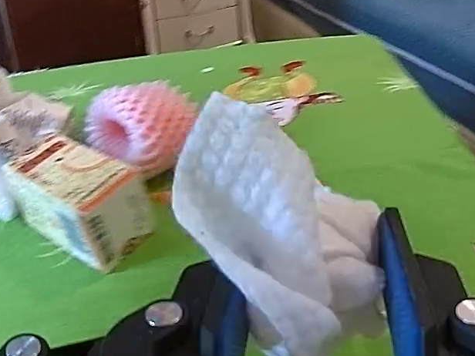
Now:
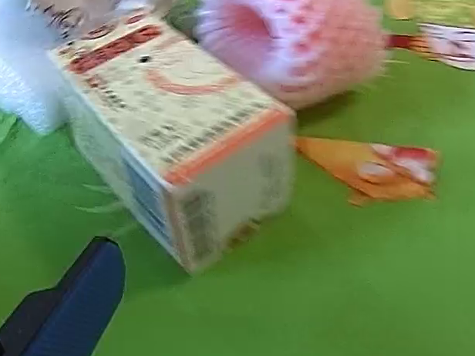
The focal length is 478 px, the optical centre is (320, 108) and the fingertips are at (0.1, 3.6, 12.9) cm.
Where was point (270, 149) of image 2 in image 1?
[132, 192]
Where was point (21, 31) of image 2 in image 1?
out of view
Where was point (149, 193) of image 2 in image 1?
[72, 225]
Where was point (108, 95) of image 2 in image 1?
[42, 181]
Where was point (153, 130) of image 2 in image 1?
[69, 191]
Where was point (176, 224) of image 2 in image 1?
[90, 238]
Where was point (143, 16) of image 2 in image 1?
[53, 137]
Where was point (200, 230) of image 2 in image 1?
[103, 240]
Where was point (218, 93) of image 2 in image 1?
[100, 168]
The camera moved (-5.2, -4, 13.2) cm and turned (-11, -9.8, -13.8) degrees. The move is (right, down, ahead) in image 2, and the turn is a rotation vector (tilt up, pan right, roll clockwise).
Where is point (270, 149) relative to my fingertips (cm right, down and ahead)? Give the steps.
Same point in image 1: (132, 192)
Lens distortion: large, but it has little effect on this depth
Corrected for the turn = (132, 192) rotated by (11, 9.8, 13.8) degrees = (219, 63)
Parallax in y = 63 - 149 = -86 px
Pixels from centre = 63 - 108 = -45 px
Depth = (focal length * move down - pixels from centre * move ahead) / parallax = (478 * (-4) - (-45) * 13.2) / (-86) = (-1912 - (-594)) / (-86) = -1318 / (-86) = 15.3 cm
Right of the camera = (x - centre x) * depth / focal length = (270 - 320) * 15.3 / 478 = -1.6 cm
Down from the camera = (y - centre y) * depth / focal length = (149 - 108) * 15.3 / 478 = 1.3 cm
Offset = (right, down, depth) - fingertips = (-1.6, 1.3, 15.3) - (0.1, 3.6, 12.9) = (-1.7, -2.3, 2.4) cm
Would closing now pinch that exact spot? no
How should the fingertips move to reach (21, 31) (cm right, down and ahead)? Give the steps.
Same point in image 1: out of view, so can't triangulate
Depth: about 19.6 cm
Right of the camera: about -14.5 cm
Down from the camera: about -3.7 cm
Offset = (right, down, depth) - fingertips = (-14.5, -3.7, 19.6) - (0.1, 3.6, 12.9) = (-14.6, -7.3, 6.7) cm
Would closing now pinch that exact spot? no
